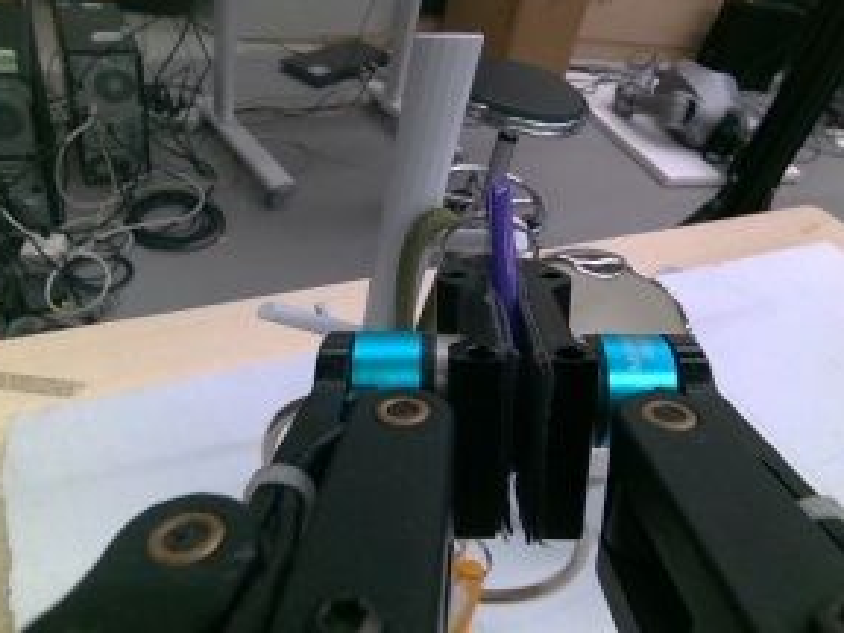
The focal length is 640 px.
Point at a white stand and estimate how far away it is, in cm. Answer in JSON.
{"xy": [438, 74], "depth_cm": 18.8}
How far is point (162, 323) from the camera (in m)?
0.446
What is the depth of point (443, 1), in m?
2.553
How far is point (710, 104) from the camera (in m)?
2.309
